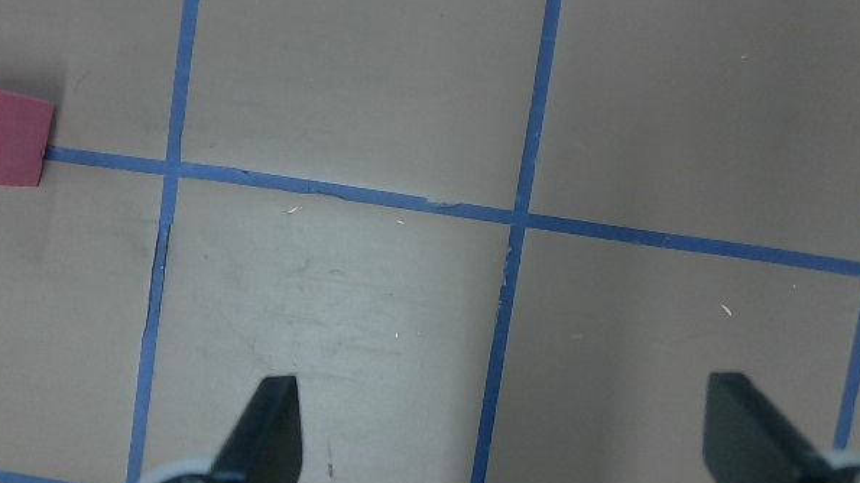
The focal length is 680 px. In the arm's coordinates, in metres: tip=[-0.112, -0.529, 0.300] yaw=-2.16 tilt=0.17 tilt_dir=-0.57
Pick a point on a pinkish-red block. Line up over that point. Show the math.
Pinkish-red block: pixel (15, 122)
Going straight down, the gripper lands at: (482, 265)
Gap right in the image ≈ -0.294 m
Gap up in the image ≈ 0.097 m
Image right, in the arm's axes = (cos(yaw), sin(yaw)) = (cos(-2.16), sin(-2.16)) = (-0.556, -0.831)
Image up, in the arm's axes = (-sin(yaw), cos(yaw)) = (0.831, -0.556)
Move = gap right × image right + gap up × image up = -0.294 × (-0.556, -0.831) + 0.097 × (0.831, -0.556) = (0.244, 0.190) m
Target = tip + move = (-0.112, -0.529) + (0.244, 0.190) = (0.132, -0.339) m
Distance to move = √(0.244² + 0.190²) = 0.309 m
Lined up before moving (within 0.02 m)? 0.309 ≥ 0.02, so no
